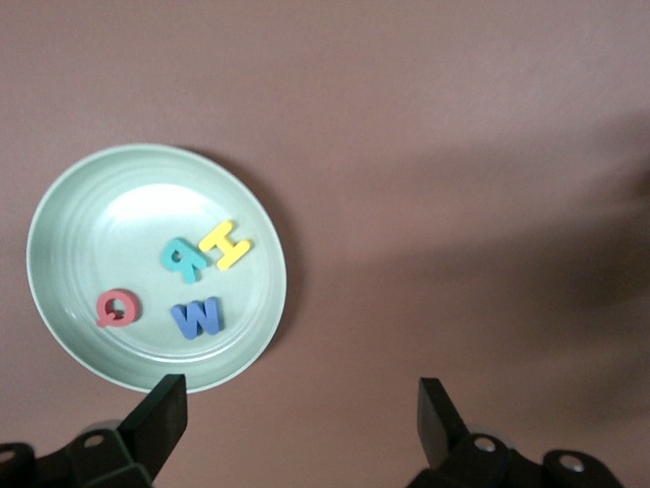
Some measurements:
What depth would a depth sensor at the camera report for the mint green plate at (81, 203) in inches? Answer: 11.9in
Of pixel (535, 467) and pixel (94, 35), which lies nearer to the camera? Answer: pixel (535, 467)
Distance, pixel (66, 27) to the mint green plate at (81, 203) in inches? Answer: 5.0in
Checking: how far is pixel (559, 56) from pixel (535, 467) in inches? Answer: 11.9in
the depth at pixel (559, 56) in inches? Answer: 11.5in
